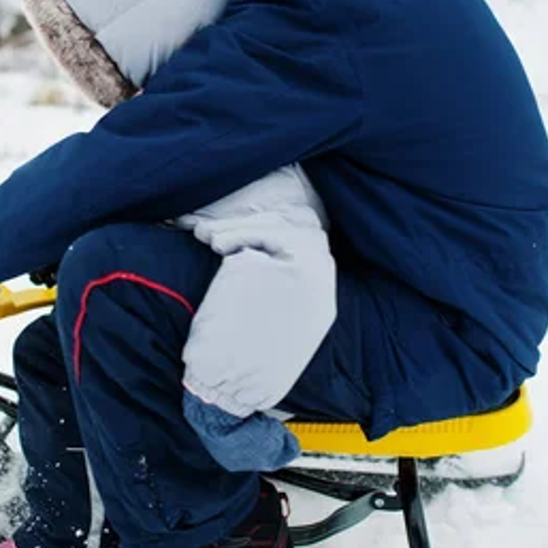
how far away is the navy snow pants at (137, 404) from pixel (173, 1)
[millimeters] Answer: Approx. 461 mm
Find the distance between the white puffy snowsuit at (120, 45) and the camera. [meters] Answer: Approx. 0.972 m
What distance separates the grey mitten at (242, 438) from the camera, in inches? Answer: Approx. 35.6 in
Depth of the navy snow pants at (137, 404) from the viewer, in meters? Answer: Approx. 0.940 m
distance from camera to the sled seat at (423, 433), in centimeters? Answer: Approx. 102.7 cm
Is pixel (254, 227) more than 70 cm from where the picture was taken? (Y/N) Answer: Y
